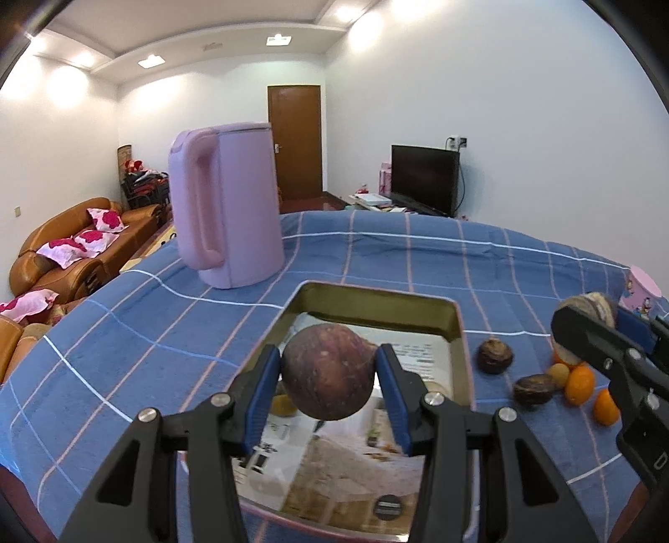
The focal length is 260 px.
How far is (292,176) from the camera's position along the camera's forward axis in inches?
157.71

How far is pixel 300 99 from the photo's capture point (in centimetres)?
337.6

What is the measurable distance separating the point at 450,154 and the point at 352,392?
1.67 metres

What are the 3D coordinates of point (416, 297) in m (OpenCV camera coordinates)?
(0.081, 0.011, 0.223)

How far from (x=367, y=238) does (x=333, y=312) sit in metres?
0.17

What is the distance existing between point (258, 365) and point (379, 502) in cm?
11.5

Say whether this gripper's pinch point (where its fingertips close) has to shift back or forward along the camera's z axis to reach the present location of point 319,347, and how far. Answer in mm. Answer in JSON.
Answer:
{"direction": "back", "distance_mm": 21}

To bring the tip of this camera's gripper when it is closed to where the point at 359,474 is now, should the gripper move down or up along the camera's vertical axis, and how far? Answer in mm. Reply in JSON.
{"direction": "down", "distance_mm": 85}

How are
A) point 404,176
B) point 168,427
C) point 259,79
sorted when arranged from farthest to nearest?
point 259,79 > point 404,176 > point 168,427

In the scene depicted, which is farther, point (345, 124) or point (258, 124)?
point (345, 124)

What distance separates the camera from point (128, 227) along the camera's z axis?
7.150ft

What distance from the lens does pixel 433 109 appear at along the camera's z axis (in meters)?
1.48

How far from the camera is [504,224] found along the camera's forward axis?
120.3 cm

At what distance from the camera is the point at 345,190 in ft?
11.48

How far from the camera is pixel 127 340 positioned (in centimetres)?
21.9

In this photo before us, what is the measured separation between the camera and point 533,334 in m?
0.23

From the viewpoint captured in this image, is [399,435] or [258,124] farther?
[258,124]

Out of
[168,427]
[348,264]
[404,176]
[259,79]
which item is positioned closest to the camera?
[168,427]

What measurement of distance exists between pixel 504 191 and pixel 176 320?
1.60 metres

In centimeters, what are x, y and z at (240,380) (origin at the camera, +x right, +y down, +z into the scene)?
(-3.3, 3.7, 9.0)

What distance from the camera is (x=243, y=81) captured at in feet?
9.65

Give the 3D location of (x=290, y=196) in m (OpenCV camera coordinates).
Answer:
(-0.627, -1.521, 4.158)

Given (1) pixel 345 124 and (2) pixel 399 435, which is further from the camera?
(1) pixel 345 124

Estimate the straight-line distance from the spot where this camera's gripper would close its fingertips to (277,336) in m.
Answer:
0.09

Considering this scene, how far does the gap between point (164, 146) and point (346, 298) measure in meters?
4.42

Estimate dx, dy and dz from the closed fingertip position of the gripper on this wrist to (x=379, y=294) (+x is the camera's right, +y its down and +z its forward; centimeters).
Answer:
(4.8, -2.7, 10.4)

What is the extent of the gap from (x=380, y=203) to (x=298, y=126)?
105.17 inches
